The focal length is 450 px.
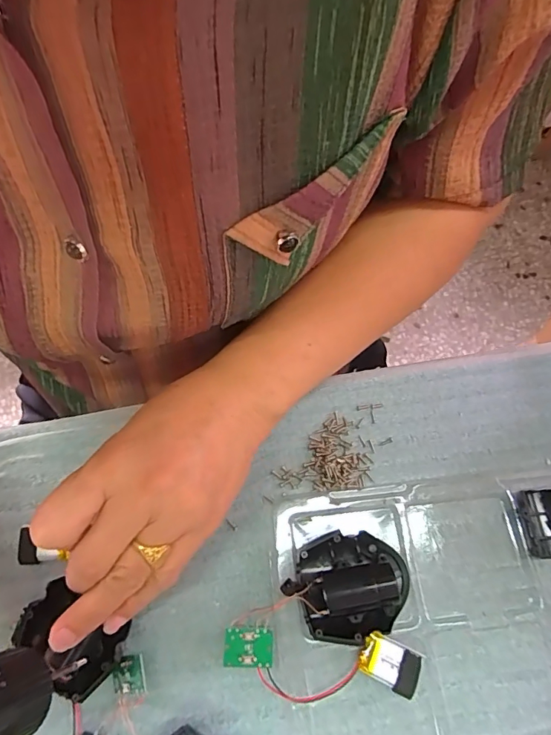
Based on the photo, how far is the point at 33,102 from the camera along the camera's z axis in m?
0.15

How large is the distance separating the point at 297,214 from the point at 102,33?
0.302 feet

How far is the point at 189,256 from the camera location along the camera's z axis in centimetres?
20.2

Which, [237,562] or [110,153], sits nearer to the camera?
[110,153]

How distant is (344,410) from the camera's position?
301 millimetres

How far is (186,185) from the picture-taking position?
0.589 ft

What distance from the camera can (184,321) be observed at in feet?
0.77

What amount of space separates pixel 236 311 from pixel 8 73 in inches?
5.10

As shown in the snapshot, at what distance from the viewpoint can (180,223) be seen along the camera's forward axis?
191mm

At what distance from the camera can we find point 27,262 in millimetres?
208

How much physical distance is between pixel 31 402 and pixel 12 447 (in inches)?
7.33

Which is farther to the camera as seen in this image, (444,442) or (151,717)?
(444,442)

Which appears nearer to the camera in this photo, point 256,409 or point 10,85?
point 10,85

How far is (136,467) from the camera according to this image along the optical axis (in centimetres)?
21.2

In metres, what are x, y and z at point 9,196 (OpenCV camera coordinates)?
(-0.109, -0.070, 0.186)

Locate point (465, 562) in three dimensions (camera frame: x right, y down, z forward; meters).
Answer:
(0.110, 0.112, 0.261)

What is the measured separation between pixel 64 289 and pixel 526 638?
30.1 centimetres

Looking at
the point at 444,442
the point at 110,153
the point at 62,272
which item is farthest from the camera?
the point at 444,442

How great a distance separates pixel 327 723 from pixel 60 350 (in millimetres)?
241

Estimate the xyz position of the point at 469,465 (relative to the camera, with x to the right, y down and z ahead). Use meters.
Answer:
(0.122, 0.062, 0.285)

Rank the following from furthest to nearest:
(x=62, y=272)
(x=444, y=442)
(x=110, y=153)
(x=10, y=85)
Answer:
(x=444, y=442) → (x=62, y=272) → (x=110, y=153) → (x=10, y=85)

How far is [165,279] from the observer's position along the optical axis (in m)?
0.21

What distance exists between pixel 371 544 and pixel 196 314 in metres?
0.16
